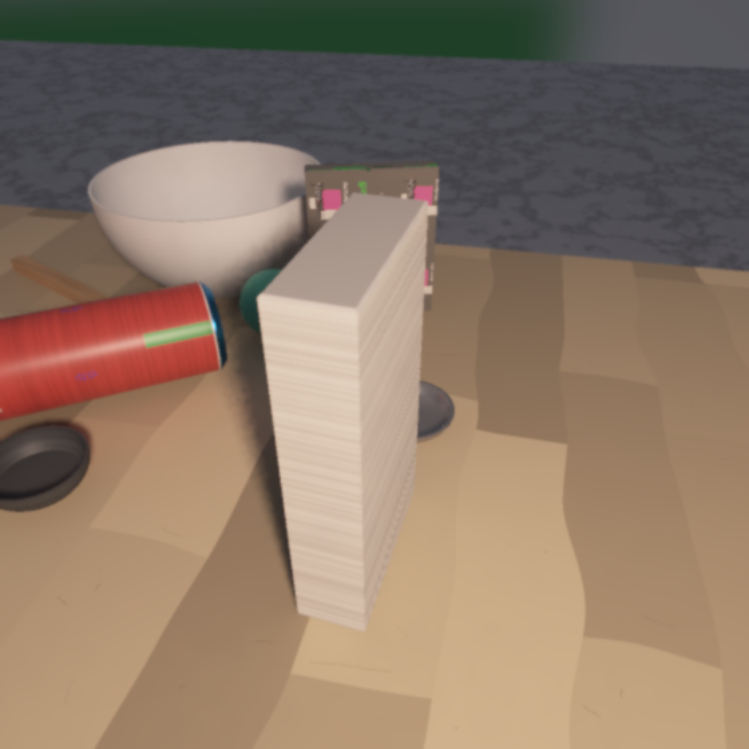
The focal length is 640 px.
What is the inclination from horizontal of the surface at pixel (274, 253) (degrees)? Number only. 69
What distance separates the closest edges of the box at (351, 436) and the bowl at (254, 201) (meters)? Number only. 0.166
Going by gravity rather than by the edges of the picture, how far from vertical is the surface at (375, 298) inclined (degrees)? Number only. 1
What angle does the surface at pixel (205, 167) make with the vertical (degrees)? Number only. 10
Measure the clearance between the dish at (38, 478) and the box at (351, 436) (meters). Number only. 0.121
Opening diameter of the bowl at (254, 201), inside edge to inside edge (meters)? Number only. 0.156
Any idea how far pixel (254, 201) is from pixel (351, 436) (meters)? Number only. 0.385
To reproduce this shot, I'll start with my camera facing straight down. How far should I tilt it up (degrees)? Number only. 53
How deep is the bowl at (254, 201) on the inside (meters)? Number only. 0.070
